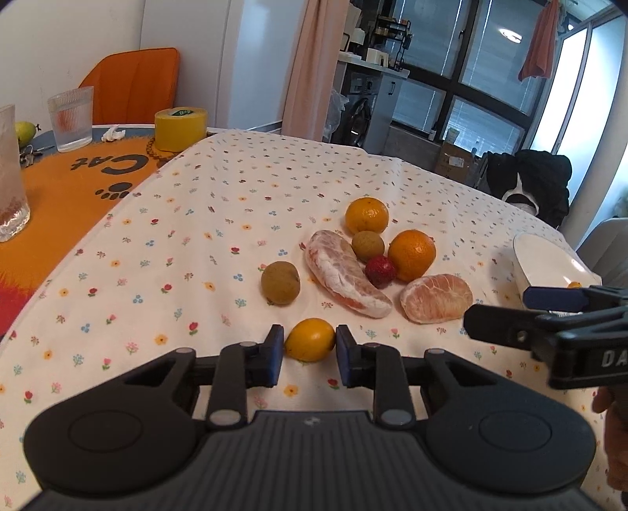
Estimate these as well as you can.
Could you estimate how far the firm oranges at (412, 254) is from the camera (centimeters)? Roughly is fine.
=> 21
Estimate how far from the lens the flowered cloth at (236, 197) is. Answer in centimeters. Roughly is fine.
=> 28
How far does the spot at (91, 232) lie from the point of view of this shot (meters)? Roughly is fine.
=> 0.19
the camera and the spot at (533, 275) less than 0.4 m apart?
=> Yes.
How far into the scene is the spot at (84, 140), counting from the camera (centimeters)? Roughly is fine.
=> 34
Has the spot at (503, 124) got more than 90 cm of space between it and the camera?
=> Yes.
